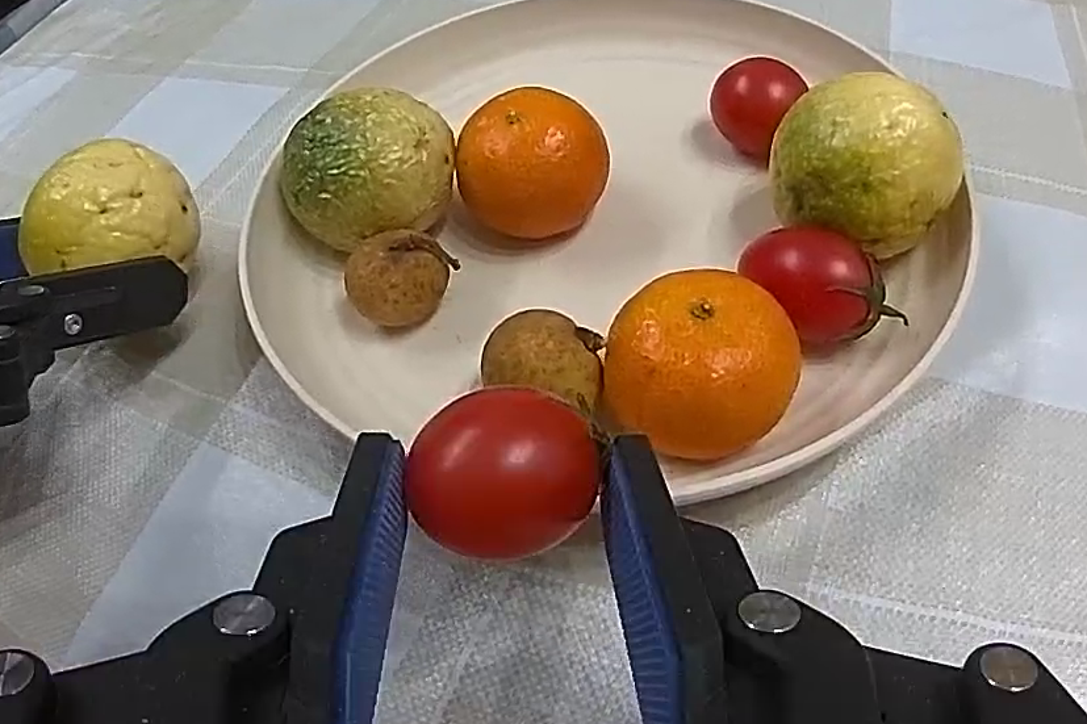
Making a two-panel strip of the yellow-green fruit @ (108,203) and the red tomato @ (502,475) arranged as they are in the photo, which panel goes on the left, the red tomato @ (502,475) or the yellow-green fruit @ (108,203)?
The yellow-green fruit.

If you widened the canvas to add room next to the red tomato @ (502,475) on the side away from the yellow-green fruit @ (108,203), which edge would you extend, right or left?
Right.

Turn the image a quarter turn anticlockwise: which of the yellow-green fruit @ (108,203) or the red tomato @ (502,475) is then nearer the right-hand edge?
The red tomato.

